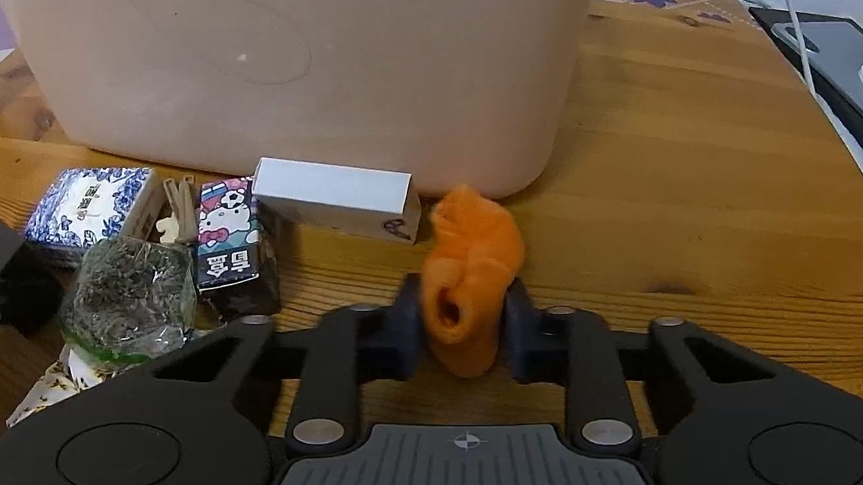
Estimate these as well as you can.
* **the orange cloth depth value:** 13.5 centimetres
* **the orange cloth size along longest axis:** 6.0 centimetres
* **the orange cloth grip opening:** 2.3 centimetres
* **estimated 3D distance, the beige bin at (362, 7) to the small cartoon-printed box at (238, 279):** 9.4 centimetres
